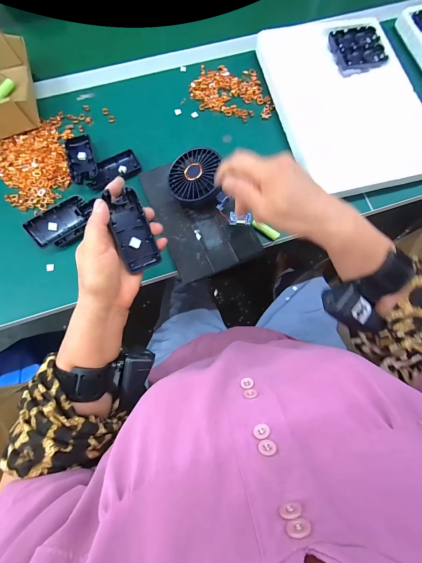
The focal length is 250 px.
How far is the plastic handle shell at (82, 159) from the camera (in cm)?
41.3
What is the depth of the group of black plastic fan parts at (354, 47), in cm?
47.3
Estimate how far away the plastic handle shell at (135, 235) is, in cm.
29.0
